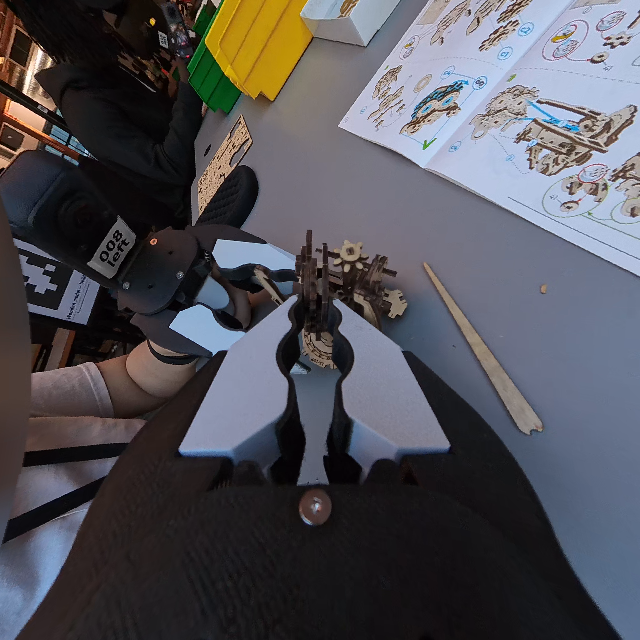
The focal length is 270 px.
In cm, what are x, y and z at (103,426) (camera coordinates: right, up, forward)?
(-25.0, -12.4, 31.1)

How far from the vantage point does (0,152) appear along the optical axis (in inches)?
178.23

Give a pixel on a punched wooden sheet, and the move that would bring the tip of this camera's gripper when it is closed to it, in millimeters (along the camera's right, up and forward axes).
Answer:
(221,163), offset (-200, 308, 397)

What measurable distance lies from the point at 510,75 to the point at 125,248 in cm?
28.6

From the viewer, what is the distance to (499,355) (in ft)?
0.433

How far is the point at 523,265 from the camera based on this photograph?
0.449ft

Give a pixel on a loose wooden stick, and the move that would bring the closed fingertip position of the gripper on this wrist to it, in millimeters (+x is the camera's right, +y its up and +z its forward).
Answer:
[481, 350], offset (83, -28, -17)

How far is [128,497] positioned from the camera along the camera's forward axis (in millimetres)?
55

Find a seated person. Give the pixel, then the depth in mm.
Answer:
(121, 114), 855 mm

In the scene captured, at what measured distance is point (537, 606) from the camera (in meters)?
0.039

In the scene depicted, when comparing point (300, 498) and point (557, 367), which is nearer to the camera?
point (300, 498)

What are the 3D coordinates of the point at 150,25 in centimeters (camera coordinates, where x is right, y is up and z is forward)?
(-160.4, 279.6, 254.6)

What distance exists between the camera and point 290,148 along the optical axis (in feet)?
1.188

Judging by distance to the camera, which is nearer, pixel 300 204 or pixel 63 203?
pixel 63 203

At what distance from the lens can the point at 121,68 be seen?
3.028 ft

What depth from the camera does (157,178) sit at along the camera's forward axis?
948mm

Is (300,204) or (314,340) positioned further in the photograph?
(300,204)

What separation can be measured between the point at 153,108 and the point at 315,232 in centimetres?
111.1

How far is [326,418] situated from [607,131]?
0.713 feet

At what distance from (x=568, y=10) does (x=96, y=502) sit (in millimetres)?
309
